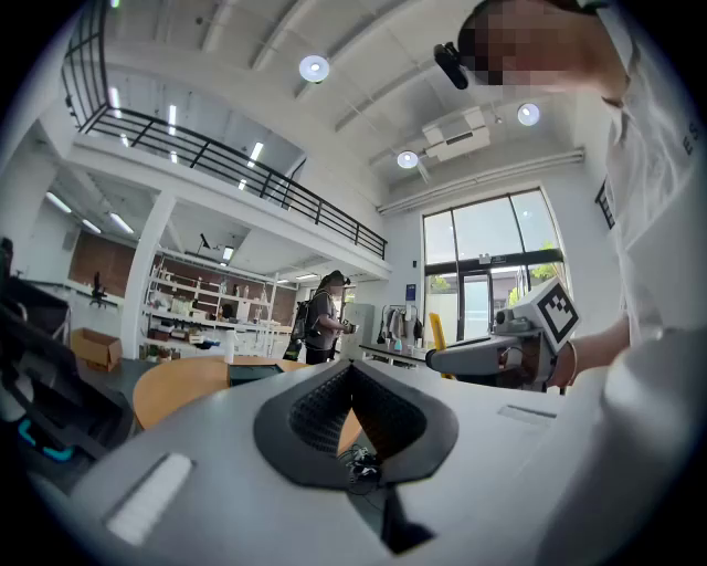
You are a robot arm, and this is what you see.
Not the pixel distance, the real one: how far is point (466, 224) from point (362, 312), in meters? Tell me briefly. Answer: Best guess: 3.94 m.
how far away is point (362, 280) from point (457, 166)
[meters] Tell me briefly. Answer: Approximately 4.66 m.
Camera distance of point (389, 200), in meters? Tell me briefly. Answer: Roughly 5.37 m from the viewpoint.
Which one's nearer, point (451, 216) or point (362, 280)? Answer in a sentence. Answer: I'd say point (451, 216).
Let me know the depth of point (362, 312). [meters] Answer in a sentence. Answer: The camera is 5.04 m from point (362, 312).
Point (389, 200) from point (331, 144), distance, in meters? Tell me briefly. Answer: approx 2.60 m
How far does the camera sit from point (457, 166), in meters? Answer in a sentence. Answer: The depth is 3.77 m.
